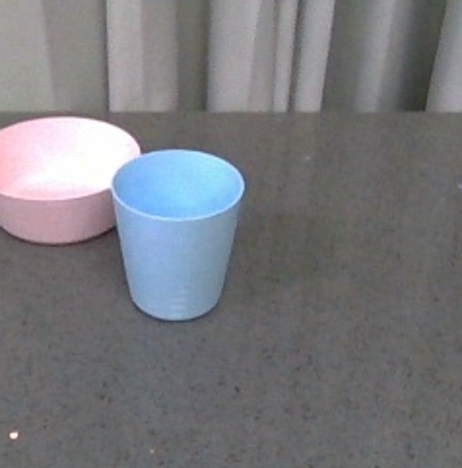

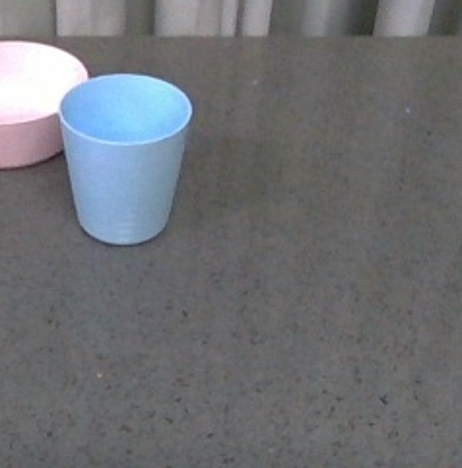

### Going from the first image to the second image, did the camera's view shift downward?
yes

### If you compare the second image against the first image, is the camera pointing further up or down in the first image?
up

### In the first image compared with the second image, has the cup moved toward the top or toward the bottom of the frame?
toward the bottom

